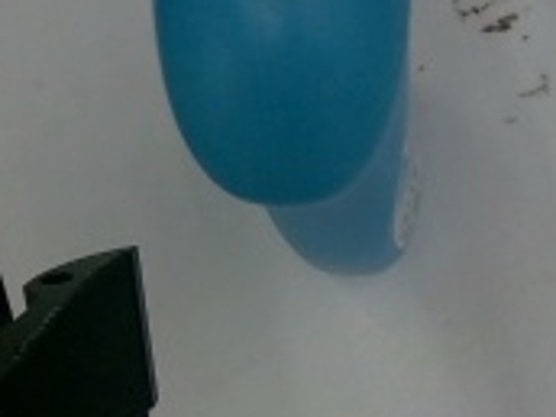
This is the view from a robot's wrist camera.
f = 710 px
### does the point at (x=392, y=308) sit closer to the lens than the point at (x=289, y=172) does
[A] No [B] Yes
A

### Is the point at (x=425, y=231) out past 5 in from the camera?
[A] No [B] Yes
B

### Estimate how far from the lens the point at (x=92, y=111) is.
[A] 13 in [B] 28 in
A

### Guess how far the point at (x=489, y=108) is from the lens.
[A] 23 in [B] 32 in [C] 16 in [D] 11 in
D

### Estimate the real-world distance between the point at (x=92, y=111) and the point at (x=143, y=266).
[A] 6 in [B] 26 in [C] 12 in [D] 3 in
D

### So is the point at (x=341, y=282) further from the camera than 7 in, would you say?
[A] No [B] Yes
B

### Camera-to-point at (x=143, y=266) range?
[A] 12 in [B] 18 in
A

